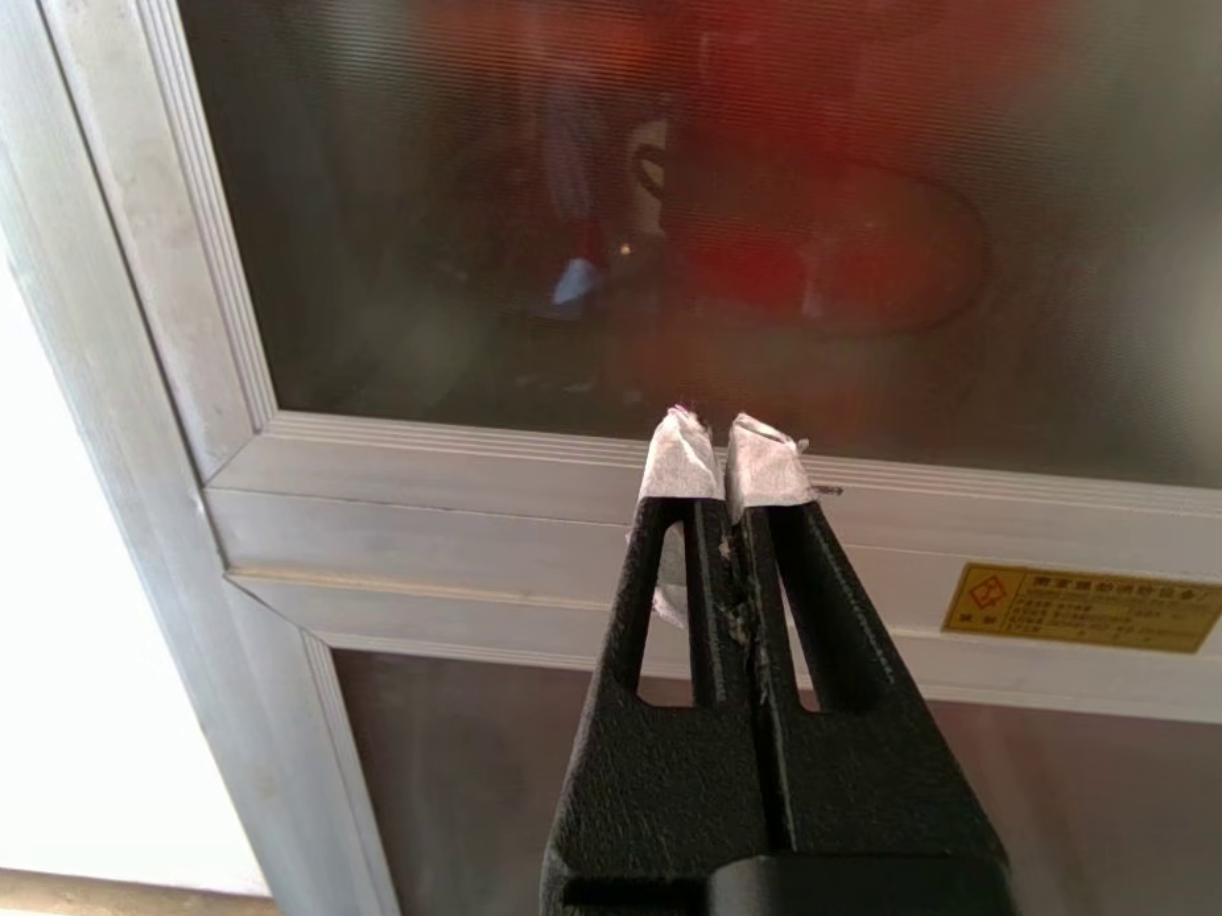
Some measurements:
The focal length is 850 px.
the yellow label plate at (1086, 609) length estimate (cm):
9
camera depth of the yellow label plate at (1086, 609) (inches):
12
